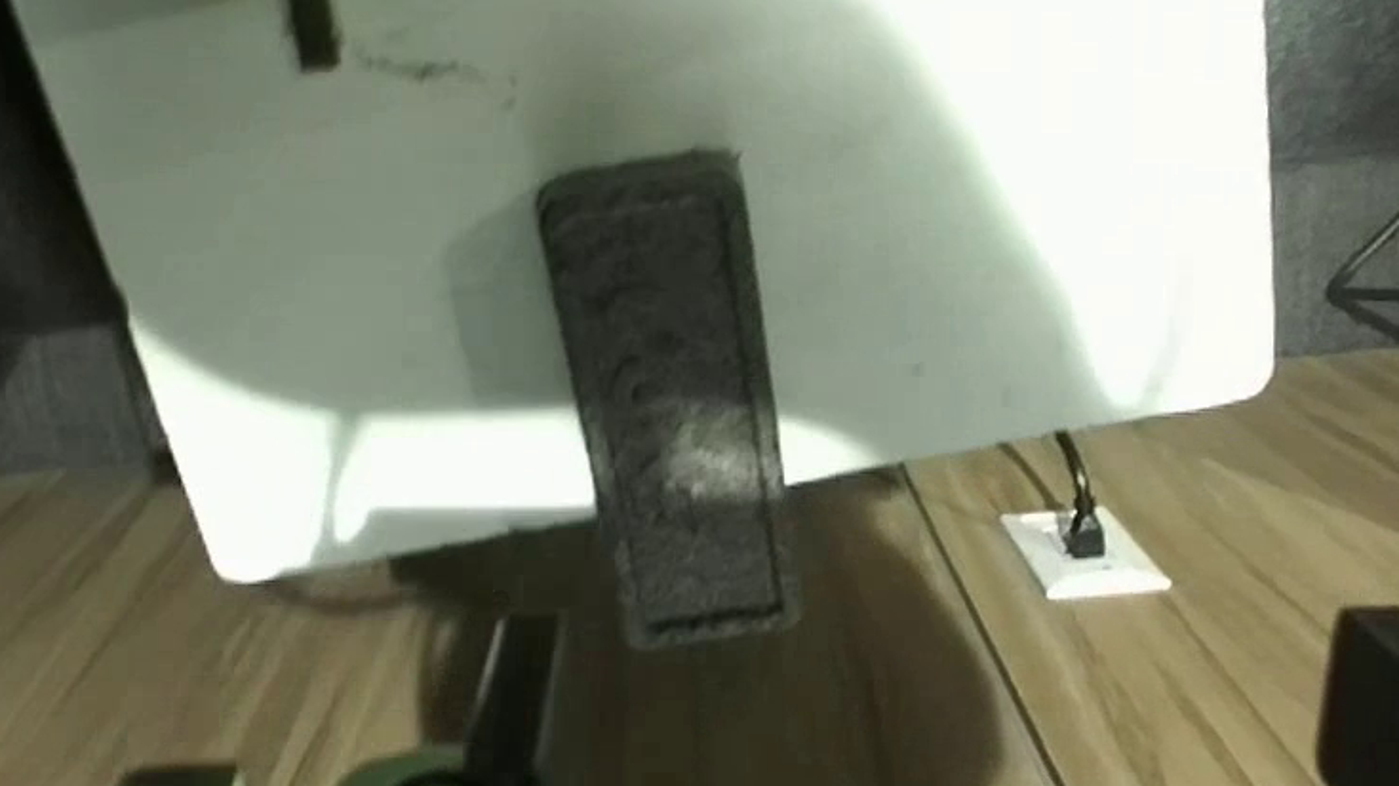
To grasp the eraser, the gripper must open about five centimetres.
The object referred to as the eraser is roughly twelve centimetres long.
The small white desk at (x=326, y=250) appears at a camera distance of thirty-six centimetres.
